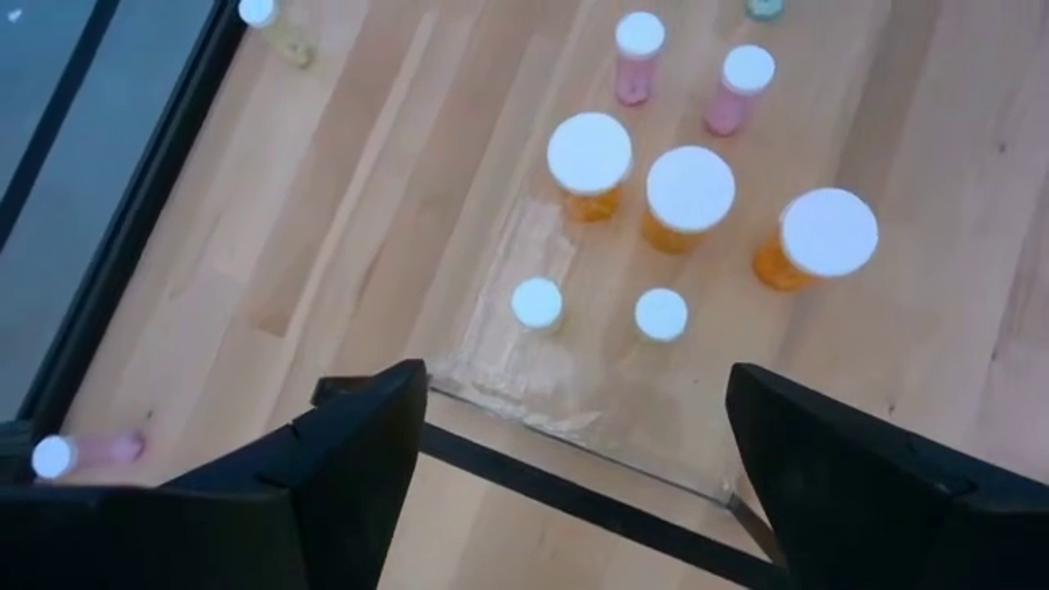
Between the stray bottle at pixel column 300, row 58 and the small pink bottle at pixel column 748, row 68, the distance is 35 centimetres.
